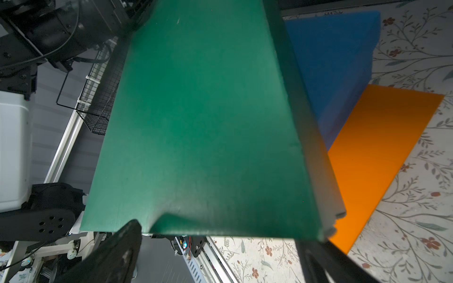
Prompt: What's the left/right, up/down, in/out move that gets the jaws onto the orange box at pixel (x=392, y=113)?
Response: Right: 23.6cm / up: 2.0cm / forward: 14.9cm

